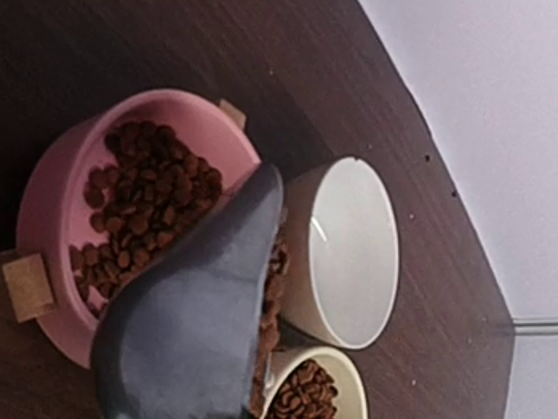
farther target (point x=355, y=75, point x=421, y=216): point x=421, y=216
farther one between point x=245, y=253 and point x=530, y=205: point x=530, y=205
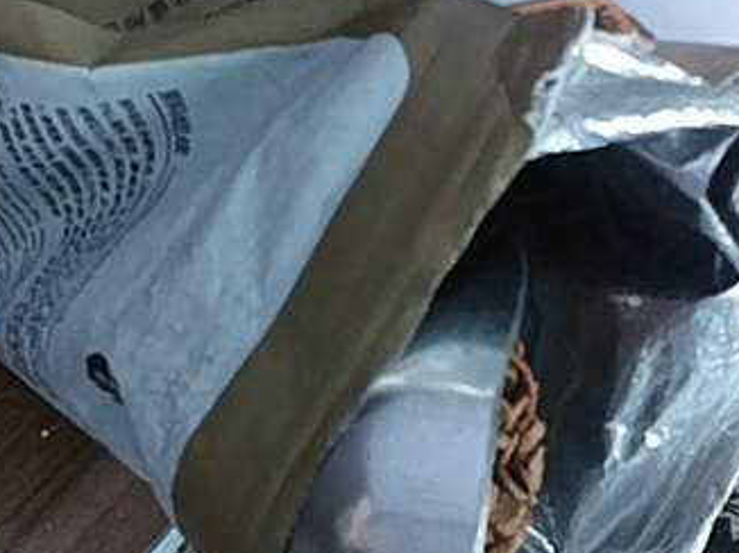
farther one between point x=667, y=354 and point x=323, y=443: point x=667, y=354
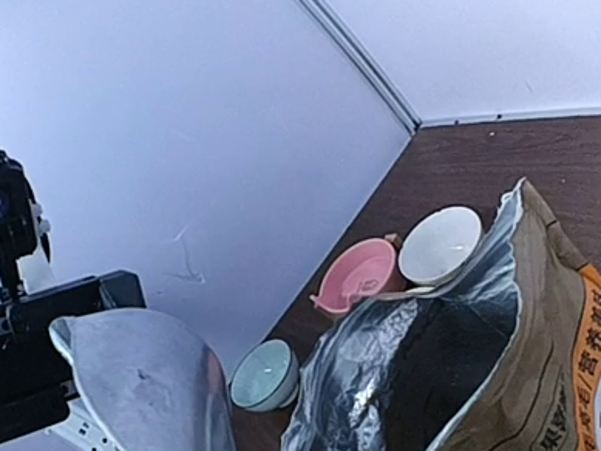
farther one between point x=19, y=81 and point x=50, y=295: point x=19, y=81
